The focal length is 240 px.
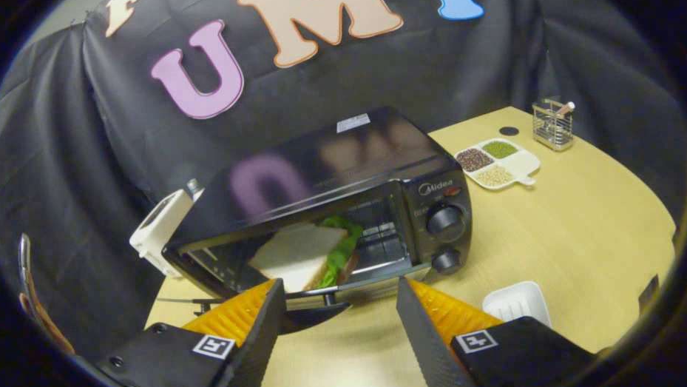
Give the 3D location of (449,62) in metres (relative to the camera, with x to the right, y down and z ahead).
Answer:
(0.298, -0.415, 0.533)

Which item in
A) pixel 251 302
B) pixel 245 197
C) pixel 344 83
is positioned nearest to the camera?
pixel 251 302

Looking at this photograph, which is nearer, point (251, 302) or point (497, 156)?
point (251, 302)

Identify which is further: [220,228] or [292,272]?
[292,272]

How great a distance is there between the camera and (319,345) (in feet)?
0.82

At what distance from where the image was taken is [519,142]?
467mm

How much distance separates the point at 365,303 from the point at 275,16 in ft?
2.36

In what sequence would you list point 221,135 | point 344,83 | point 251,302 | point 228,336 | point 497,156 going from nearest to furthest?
1. point 228,336
2. point 251,302
3. point 497,156
4. point 344,83
5. point 221,135

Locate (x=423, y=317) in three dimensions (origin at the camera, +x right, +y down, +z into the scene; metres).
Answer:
(0.036, 0.065, 0.092)

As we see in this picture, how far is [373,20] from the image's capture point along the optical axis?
0.46m

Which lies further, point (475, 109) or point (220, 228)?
point (475, 109)

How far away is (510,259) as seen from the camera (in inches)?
10.32

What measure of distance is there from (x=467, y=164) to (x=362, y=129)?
10.95 inches

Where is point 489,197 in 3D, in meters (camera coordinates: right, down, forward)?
(0.259, 0.009, 0.374)

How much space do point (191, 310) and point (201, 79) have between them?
26.27 inches

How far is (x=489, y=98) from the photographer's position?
597mm

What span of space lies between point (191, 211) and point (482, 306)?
38.9 cm

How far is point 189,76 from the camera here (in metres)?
0.52

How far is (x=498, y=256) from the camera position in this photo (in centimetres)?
27.5

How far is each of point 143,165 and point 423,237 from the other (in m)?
0.91

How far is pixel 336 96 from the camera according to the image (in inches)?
23.60

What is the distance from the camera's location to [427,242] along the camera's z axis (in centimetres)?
21.7

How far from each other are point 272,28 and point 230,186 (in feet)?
1.63
